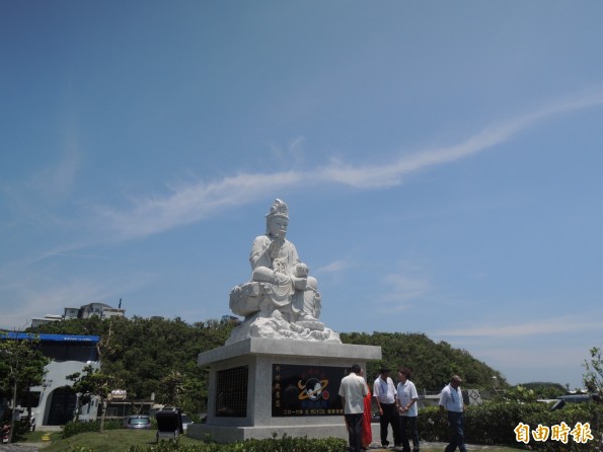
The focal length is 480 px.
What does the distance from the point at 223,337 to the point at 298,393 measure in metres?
37.1

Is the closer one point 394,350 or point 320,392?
point 320,392

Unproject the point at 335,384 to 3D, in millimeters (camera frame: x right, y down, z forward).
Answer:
(634, 2931, 8865)

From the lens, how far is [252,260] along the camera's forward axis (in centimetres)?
1025

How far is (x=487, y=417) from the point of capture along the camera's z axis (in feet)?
31.3

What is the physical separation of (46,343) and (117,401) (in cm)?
714

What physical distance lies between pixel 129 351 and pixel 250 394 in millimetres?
36370

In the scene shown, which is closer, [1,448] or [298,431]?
[298,431]

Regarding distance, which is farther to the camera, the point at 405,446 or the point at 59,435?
the point at 59,435

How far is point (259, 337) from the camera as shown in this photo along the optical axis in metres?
8.30

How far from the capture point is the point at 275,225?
10.6 m

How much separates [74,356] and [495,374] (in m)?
36.0

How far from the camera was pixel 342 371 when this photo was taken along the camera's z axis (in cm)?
898

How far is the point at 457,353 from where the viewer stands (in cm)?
4594

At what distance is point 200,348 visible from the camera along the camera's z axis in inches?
1669

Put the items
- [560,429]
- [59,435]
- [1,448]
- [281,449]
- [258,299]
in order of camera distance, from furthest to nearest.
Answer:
1. [59,435]
2. [1,448]
3. [258,299]
4. [560,429]
5. [281,449]

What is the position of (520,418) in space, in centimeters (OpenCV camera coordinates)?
(411, 361, 903)

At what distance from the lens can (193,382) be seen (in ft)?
93.5

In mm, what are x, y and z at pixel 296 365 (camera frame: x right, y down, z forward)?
(-91, 2490, 8568)

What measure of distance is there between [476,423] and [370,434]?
3.58 m

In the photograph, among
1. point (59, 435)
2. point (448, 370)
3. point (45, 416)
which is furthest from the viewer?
point (448, 370)

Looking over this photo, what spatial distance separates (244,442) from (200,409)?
2232 centimetres

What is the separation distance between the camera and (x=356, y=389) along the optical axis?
673 cm
